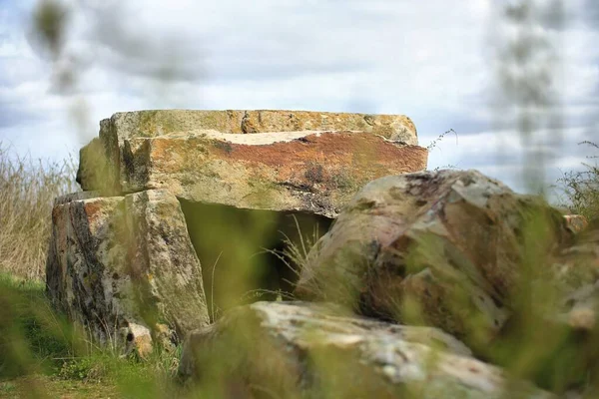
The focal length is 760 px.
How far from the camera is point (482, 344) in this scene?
252cm

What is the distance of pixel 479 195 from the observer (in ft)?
9.29

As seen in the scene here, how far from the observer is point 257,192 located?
5137mm

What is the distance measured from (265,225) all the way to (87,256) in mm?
1243

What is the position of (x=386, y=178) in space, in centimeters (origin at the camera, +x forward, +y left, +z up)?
(337, -39, 10)

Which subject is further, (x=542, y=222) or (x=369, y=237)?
(x=369, y=237)

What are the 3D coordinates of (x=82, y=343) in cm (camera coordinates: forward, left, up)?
(500, 143, -95)

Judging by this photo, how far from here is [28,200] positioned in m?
9.93

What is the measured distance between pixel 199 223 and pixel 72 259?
3.05ft

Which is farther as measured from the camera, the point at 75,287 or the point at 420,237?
the point at 75,287

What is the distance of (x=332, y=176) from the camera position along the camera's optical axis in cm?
539

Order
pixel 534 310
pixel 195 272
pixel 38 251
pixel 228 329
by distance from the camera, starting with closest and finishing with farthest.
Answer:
1. pixel 534 310
2. pixel 228 329
3. pixel 195 272
4. pixel 38 251

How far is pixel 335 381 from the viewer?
2.26 meters

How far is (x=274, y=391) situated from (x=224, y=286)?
9.61ft

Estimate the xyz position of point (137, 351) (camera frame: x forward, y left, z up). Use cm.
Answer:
(457, 98, -92)

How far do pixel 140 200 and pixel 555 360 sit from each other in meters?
3.23

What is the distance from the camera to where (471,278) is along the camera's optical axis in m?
2.71

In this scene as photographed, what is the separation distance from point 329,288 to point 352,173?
2471 mm

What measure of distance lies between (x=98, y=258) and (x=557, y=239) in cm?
318

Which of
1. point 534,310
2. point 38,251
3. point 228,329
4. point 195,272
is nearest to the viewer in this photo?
point 534,310

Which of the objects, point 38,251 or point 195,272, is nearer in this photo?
point 195,272

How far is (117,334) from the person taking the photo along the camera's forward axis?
479 cm

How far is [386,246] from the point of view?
2885 mm
